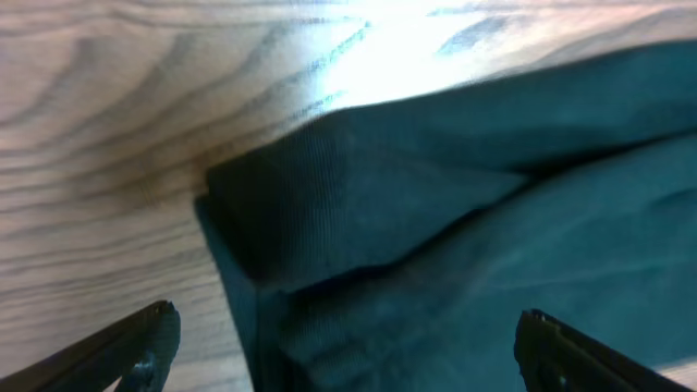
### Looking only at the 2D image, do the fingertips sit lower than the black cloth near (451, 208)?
yes

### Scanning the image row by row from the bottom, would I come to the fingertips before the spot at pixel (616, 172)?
yes

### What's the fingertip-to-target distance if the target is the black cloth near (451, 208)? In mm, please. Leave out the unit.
74

